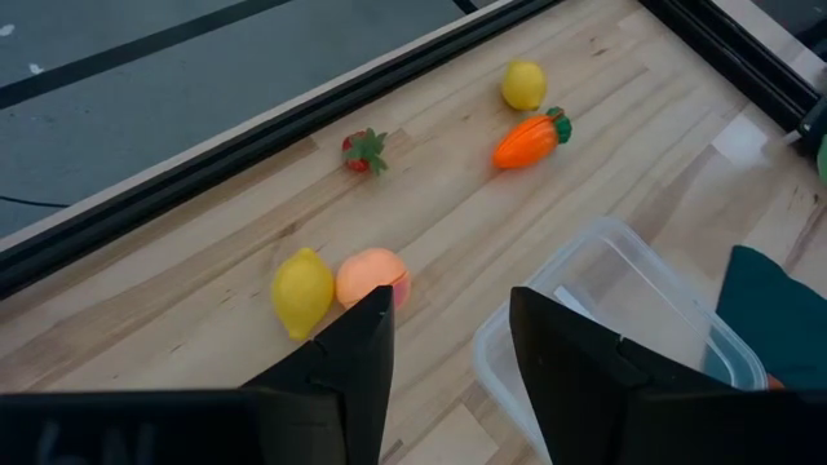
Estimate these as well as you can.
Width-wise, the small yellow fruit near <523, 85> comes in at 45 millimeters.
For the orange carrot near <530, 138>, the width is 38 millimeters.
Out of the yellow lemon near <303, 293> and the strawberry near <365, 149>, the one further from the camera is the strawberry.
